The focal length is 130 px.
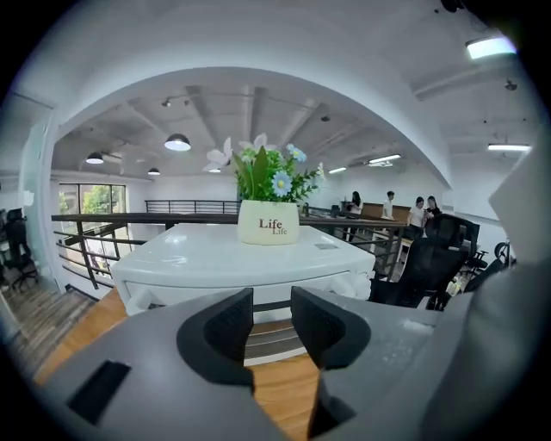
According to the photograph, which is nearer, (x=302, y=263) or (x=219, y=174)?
(x=302, y=263)

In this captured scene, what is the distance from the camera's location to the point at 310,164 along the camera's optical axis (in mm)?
5181

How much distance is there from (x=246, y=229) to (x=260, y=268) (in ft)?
0.293

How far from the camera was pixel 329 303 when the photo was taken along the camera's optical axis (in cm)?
6.7

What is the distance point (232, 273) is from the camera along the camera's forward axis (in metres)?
0.137

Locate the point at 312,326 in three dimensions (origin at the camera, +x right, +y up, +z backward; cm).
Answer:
(2.4, -7.0, -7.1)

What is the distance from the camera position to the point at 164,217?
2.281 feet

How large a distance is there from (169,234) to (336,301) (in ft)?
0.973

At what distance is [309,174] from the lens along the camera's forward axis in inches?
9.39

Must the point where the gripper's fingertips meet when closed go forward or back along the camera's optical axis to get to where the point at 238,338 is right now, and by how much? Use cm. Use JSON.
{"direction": "back", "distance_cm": 3.7}

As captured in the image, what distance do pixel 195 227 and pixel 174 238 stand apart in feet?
0.267

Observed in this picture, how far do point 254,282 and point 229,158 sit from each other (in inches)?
7.70

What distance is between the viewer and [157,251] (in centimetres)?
14.9

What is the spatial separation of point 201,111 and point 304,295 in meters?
4.383

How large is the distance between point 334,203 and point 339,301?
19.711 ft

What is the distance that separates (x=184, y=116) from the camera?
243.4 centimetres

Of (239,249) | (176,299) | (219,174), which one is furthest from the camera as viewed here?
(219,174)

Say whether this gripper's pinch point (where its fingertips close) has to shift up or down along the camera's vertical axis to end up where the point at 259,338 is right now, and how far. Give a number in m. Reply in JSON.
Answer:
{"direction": "down", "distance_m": 0.177}

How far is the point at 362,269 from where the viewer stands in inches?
7.93

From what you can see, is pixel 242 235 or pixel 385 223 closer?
pixel 242 235

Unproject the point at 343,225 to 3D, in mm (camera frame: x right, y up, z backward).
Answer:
(598, -37, -1081)

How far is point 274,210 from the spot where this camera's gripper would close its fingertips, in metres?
0.133

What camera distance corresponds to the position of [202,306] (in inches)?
2.60

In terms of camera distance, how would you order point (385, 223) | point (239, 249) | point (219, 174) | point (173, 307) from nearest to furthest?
point (173, 307), point (239, 249), point (385, 223), point (219, 174)

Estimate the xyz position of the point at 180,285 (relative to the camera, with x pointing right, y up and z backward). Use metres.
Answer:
(-0.108, -0.073, -0.118)

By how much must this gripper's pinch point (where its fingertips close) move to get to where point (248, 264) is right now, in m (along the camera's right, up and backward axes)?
(-0.043, -0.002, -0.047)
